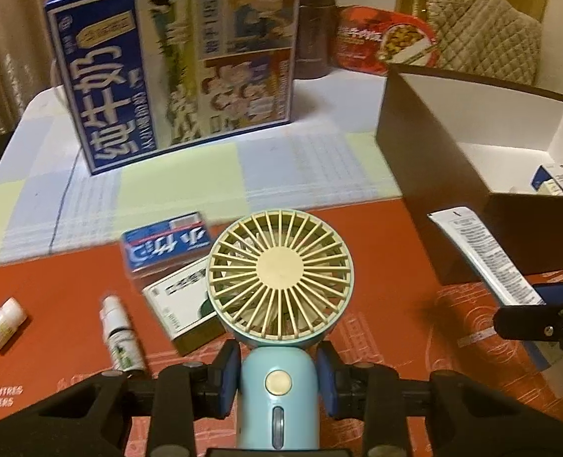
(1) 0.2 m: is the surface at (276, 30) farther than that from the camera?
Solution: yes
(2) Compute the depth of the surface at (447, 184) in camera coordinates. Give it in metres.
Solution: 0.306 m
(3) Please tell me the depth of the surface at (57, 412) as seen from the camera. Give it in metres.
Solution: 0.068 m
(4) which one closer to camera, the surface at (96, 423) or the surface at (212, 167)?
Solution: the surface at (96, 423)
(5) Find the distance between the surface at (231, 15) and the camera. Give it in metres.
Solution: 0.355 m
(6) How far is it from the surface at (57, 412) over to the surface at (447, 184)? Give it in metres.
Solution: 0.322 m
